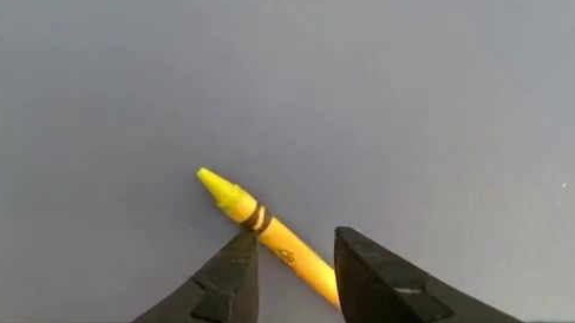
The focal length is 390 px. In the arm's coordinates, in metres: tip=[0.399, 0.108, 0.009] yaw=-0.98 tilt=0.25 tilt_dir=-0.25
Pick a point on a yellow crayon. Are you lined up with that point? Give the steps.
Yellow crayon: pixel (270, 241)
Spot straight below the gripper: (283, 239)
Gap right in the image ≈ -0.004 m
Gap up in the image ≈ 0.000 m
Image right, in the arm's axes = (cos(yaw), sin(yaw)) = (cos(-0.98), sin(-0.98)) = (0.557, -0.830)
Image up, in the arm's axes = (-sin(yaw), cos(yaw)) = (0.830, 0.557)
Move = gap right × image right + gap up × image up = -0.004 × (0.557, -0.830) + 0.000 × (0.830, 0.557) = (-0.002, 0.003) m
Target = tip + move = (0.399, 0.108) + (-0.002, 0.003) = (0.397, 0.111) m
Distance to move = √((-0.002)² + 0.003²) = 0.004 m
Lined up (within 0.02 m)? 0.004 < 0.02, so yes
